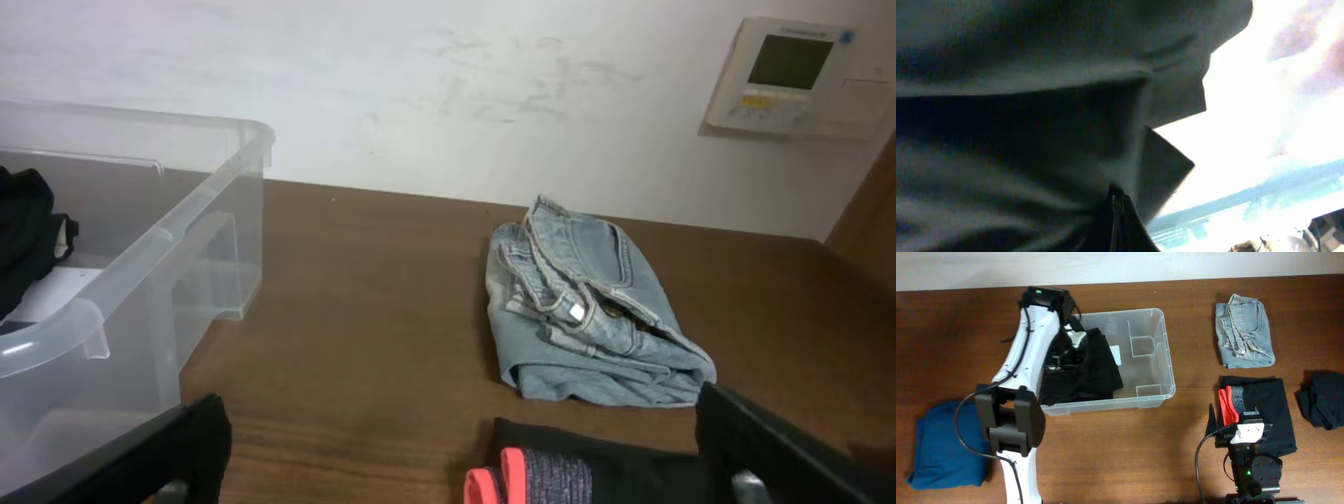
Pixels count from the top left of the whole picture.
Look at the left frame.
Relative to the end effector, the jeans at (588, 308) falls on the right.
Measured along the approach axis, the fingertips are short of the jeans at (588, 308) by 9.2 in.
